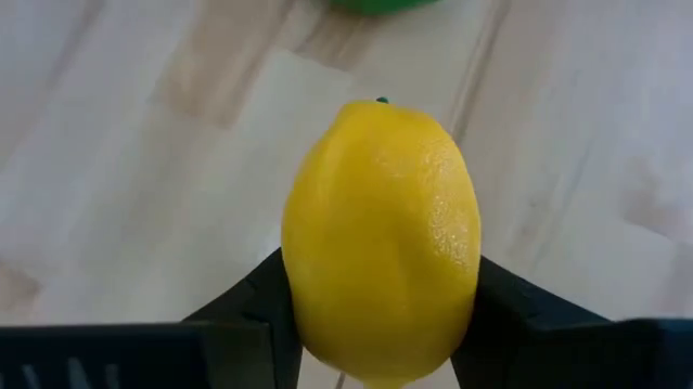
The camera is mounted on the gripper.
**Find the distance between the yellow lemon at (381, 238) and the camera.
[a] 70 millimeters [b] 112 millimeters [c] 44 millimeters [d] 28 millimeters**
[a] 70 millimeters

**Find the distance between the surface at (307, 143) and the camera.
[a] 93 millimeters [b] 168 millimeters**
[b] 168 millimeters

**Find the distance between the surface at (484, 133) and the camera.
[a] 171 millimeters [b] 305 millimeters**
[a] 171 millimeters

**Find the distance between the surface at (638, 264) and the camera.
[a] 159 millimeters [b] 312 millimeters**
[a] 159 millimeters

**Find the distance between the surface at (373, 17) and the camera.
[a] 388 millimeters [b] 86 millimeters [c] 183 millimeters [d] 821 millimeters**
[c] 183 millimeters

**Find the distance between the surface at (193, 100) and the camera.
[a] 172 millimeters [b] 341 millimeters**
[a] 172 millimeters

